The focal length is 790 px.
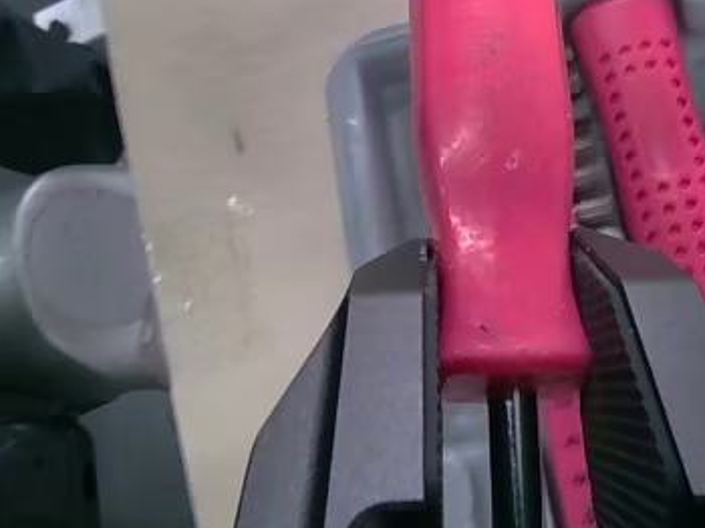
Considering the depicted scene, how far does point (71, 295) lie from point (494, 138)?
24.1 centimetres

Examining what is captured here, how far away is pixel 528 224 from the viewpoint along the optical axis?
0.297 feet

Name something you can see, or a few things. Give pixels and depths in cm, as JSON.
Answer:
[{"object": "hammer", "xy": [480, 11], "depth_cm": 9.9}]

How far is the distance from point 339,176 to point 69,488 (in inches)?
6.64

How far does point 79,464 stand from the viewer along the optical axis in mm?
299

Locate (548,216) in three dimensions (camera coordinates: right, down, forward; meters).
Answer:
(0.023, -0.006, 0.091)

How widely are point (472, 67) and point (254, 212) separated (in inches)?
4.81

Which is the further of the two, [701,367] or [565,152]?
[565,152]

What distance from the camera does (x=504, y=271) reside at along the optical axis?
0.089m

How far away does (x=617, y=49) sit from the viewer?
16.9 centimetres

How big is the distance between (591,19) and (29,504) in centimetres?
22.7

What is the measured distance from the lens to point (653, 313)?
0.072 m

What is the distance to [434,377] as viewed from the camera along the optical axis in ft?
0.227

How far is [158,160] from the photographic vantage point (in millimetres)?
227

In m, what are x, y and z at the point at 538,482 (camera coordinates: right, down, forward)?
(0.020, 0.024, 0.087)

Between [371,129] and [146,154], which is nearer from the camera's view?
[371,129]

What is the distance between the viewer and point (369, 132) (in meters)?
0.188

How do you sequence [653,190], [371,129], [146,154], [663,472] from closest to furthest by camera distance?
1. [663,472]
2. [653,190]
3. [371,129]
4. [146,154]
